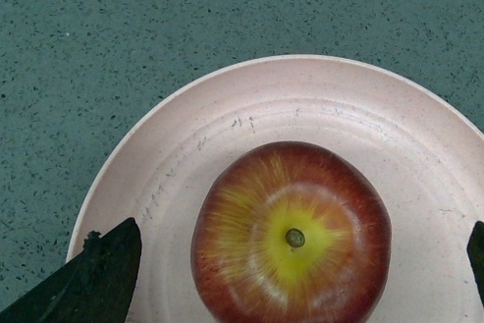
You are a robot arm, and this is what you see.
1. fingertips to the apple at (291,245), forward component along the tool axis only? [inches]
0.9in.
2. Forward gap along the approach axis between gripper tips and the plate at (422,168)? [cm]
10.8cm.
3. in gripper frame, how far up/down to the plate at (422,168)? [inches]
1.8in down.
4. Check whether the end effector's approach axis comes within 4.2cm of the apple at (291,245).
Yes.
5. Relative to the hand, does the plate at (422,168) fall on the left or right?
Right.
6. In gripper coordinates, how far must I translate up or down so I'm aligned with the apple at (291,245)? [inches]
0.9in down.
